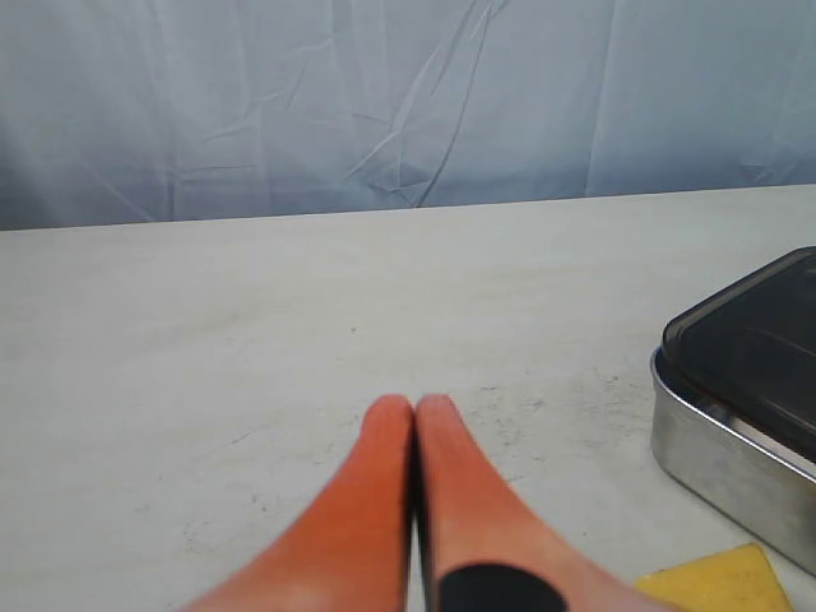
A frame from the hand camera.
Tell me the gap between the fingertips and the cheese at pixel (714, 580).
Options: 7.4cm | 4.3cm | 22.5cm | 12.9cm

22.5cm

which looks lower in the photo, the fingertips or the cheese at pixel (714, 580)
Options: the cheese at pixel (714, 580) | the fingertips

the cheese at pixel (714, 580)

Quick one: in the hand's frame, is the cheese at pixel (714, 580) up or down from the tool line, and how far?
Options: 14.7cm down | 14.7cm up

14.7cm down

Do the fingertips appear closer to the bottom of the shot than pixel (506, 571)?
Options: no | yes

no

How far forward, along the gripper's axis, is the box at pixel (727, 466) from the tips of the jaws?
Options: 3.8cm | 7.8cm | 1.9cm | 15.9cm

15.9cm

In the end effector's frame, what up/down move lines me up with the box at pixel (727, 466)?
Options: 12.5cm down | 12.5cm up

12.5cm down

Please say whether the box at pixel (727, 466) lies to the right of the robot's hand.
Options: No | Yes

Yes

